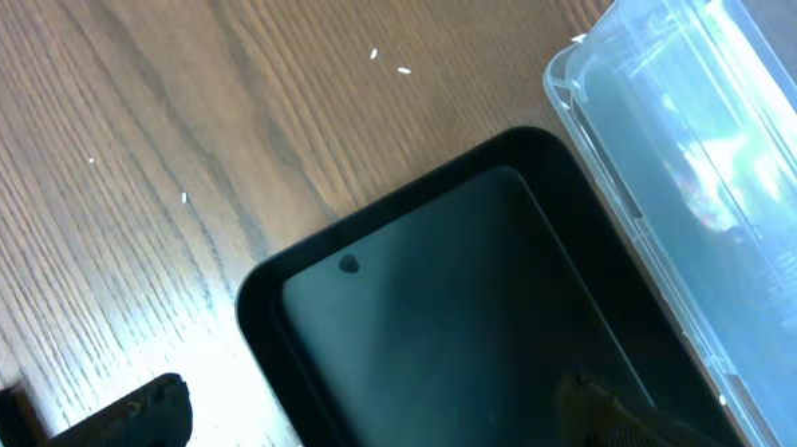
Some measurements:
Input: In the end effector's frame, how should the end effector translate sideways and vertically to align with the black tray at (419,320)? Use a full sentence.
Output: Aligning the claw with the black tray at (419,320) in the end effector's frame takes 0.028 m to the right and 0.078 m down.
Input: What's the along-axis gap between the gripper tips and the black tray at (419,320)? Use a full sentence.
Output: Ignoring sideways offset, the black tray at (419,320) is ahead of the fingertips along the approach axis by 0.133 m.
